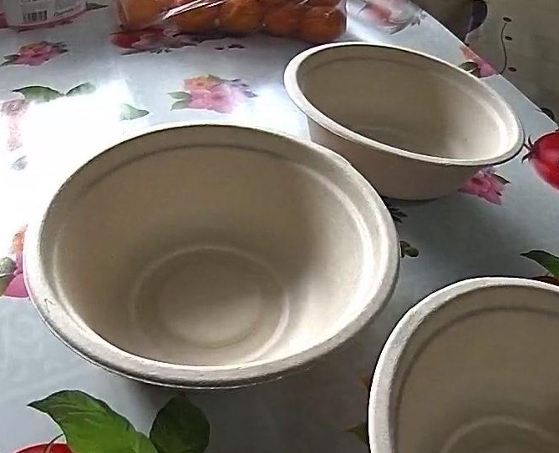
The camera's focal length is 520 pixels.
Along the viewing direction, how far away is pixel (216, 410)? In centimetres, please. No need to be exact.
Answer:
17
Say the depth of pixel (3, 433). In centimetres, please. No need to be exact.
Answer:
16
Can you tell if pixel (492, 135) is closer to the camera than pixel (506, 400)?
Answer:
no
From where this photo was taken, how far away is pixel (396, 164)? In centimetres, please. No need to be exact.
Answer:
23
